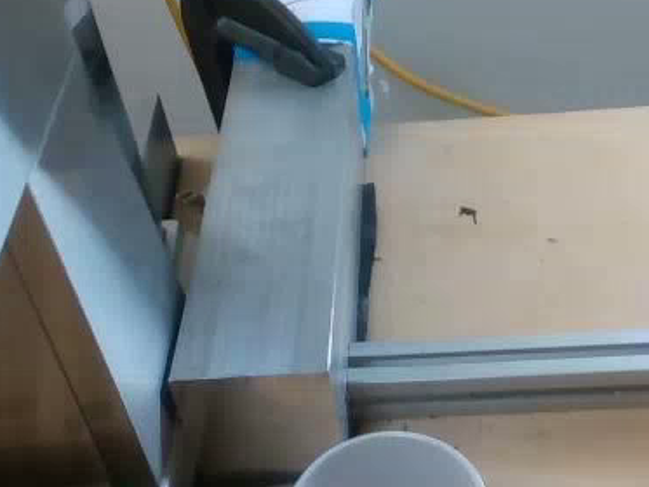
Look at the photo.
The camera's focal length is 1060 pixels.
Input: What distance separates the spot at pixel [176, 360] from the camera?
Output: 49.6 cm
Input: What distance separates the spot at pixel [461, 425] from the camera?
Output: 54.0 cm
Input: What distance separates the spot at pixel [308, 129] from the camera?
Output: 62.1 cm
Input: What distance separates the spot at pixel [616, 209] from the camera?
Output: 64.2 cm
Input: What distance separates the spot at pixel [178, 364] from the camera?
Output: 49.4 cm
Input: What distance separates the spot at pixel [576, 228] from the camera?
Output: 63.3 cm
